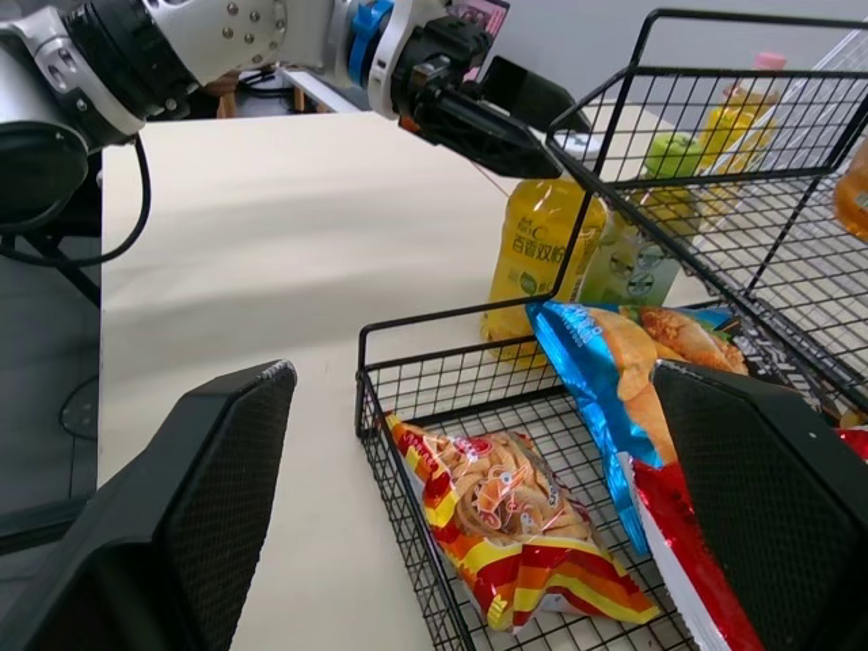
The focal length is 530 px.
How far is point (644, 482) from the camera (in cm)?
22.8
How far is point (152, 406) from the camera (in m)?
0.345
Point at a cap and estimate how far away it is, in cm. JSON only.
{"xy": [673, 155], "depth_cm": 32.5}
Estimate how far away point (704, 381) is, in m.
0.087
